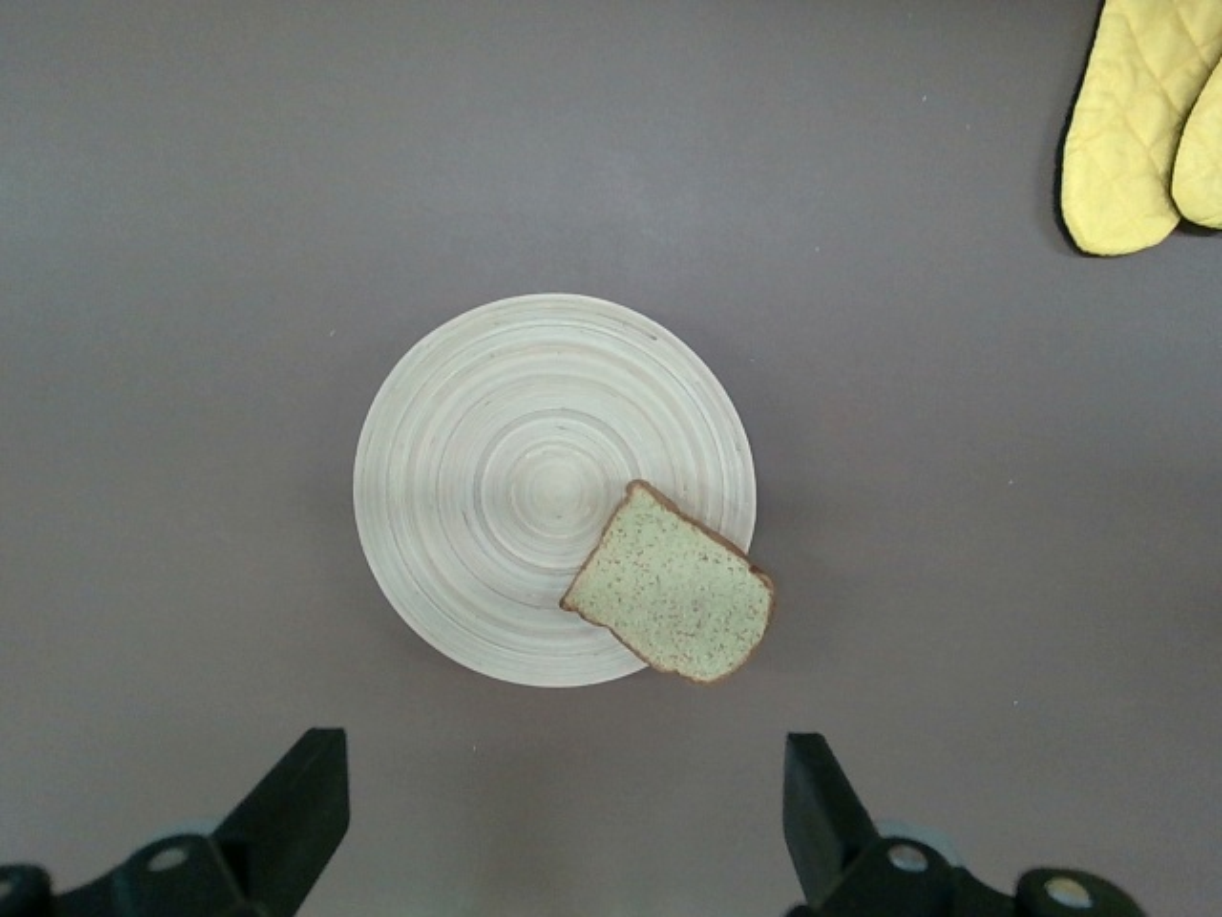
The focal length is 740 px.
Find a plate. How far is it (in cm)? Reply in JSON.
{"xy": [516, 480], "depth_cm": 58.0}
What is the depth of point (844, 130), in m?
0.54
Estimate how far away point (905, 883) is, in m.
0.10
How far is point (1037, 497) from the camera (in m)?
0.59
